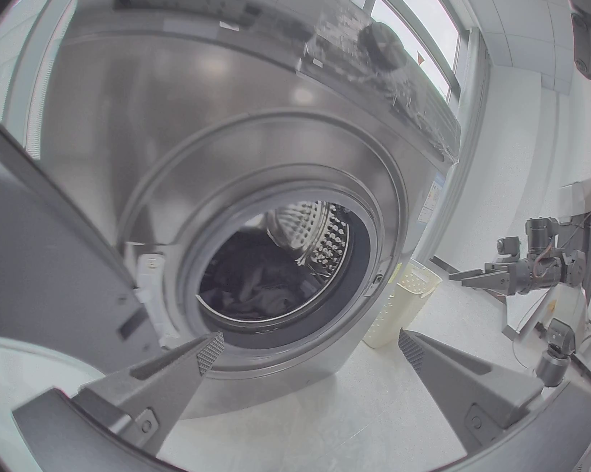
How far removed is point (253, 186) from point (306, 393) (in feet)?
2.171

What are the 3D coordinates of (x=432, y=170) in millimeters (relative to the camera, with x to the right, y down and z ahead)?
(239, -118, 270)

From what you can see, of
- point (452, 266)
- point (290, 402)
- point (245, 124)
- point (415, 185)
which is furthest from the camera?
point (452, 266)

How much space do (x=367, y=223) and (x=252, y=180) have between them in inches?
6.82

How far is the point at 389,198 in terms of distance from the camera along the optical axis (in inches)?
10.06

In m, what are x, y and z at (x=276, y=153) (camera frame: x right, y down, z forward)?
(-0.017, -0.075, 0.160)

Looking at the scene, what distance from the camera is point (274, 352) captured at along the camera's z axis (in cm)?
32.0

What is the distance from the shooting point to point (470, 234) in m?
1.638

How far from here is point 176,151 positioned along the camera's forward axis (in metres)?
0.121

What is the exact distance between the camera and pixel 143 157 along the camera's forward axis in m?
0.111

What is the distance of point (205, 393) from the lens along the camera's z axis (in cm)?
28.7

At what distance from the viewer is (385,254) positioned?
331 millimetres

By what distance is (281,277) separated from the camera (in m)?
0.435

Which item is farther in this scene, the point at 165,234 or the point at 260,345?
the point at 260,345

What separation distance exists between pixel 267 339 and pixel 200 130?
0.357m

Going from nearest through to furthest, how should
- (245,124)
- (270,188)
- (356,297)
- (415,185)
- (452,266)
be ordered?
(245,124)
(270,188)
(415,185)
(356,297)
(452,266)

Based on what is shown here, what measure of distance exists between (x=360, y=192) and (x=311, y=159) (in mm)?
87

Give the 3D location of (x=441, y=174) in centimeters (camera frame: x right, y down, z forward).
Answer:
(28.2, -12.2, 29.2)

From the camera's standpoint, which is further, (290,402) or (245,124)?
(290,402)

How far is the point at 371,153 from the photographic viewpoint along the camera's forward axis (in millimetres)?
201

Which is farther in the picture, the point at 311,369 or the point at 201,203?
the point at 311,369

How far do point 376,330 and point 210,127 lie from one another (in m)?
0.849

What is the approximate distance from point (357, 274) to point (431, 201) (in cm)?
21.3
